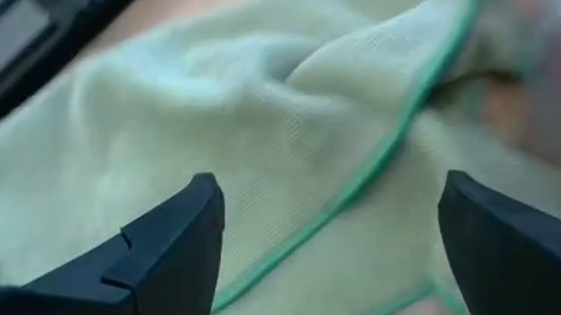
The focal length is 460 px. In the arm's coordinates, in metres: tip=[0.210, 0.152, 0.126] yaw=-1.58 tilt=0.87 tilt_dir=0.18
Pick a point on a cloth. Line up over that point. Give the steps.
Cloth: at (281, 93)
Spot straight below the gripper: (369, 280)
Gap right in the image ~ -0.034 m
Gap up in the image ~ 0.087 m
Image right, in the arm's axes = (cos(yaw), sin(yaw)) = (cos(-1.58), sin(-1.58)) = (-0.009, -1.000)
Image up, in the arm's axes = (-sin(yaw), cos(yaw)) = (1.000, -0.009)
Move = gap right * image right + gap up * image up = -0.034 * (-0.009, -1.000) + 0.087 * (1.000, -0.009) = (0.087, 0.033) m
New position = tip + move = (0.210, 0.152) + (0.087, 0.033) = (0.297, 0.185) m
Distance to move = sqrt(0.087**2 + 0.033**2) = 0.093 m
Lined up to begin with (within 0.02 m)? 0.093 >= 0.02, so no
